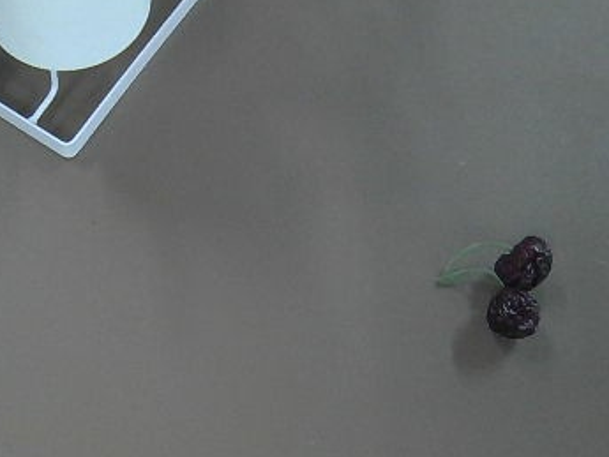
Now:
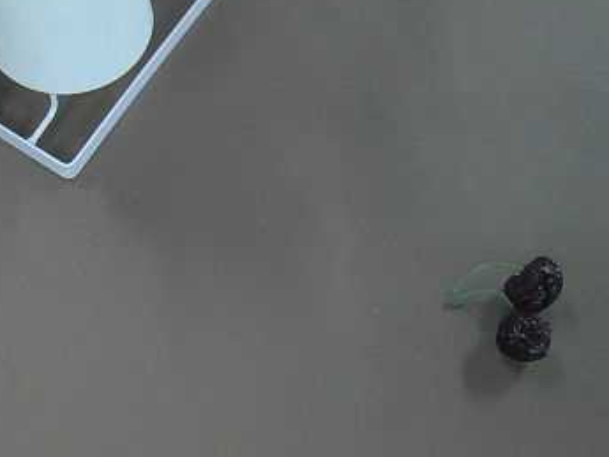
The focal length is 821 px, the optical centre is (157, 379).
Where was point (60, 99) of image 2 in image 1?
[61, 77]
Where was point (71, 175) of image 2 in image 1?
[71, 154]
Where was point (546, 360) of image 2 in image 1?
[535, 338]
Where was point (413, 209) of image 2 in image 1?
[407, 189]
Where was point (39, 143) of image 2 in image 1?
[40, 123]
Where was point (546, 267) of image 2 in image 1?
[535, 246]
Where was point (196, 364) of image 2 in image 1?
[192, 339]
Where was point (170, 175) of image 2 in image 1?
[168, 155]
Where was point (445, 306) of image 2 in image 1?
[437, 284]
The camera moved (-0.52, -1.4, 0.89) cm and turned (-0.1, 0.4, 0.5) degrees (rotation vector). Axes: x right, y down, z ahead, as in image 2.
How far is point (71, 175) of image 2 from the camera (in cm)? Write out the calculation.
In image 1: (71, 154)
Lens distortion: small
Without the rotation = (71, 154) rotated by (0.1, -0.4, -0.5) degrees = (63, 153)
Shift in y = 153 - 175 = -22 px
Pixels from centre = 153 - 379 = -226 px
Depth = (focal length * move down - pixels from centre * move ahead) / shift = (821 * (-1.4) - (-226) * 0.89) / (-22) = (-1149.4 - (-201.14)) / (-22) = -948.26 / (-22) = 43.1 cm
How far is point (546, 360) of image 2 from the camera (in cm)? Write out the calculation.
In image 1: (535, 338)
Lens distortion: small
Without the rotation = (535, 338) rotated by (0.1, -0.4, -0.5) degrees = (528, 333)
Shift in y = 333 - 360 = -27 px
Pixels from centre = 333 - 379 = -46 px
Depth = (focal length * move down - pixels from centre * move ahead) / shift = (821 * (-1.4) - (-46) * 0.89) / (-27) = (-1149.4 - (-40.94)) / (-27) = -1108.46 / (-27) = 41.1 cm
